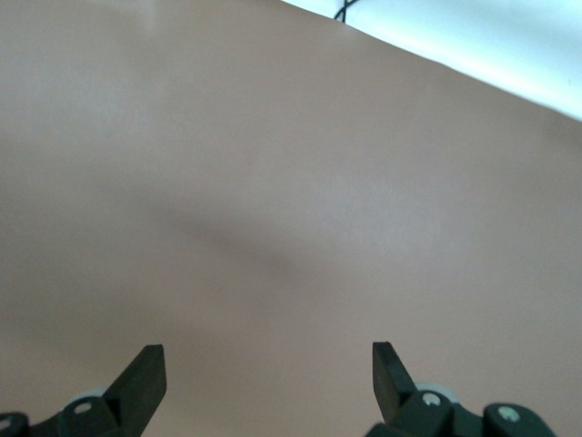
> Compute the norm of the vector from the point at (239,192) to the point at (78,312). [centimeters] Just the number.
37.2
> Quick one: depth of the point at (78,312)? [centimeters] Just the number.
64.2
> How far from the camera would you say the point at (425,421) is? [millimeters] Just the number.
95
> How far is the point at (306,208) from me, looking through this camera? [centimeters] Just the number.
61.4
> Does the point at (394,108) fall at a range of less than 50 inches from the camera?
Yes.
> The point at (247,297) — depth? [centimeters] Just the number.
62.5
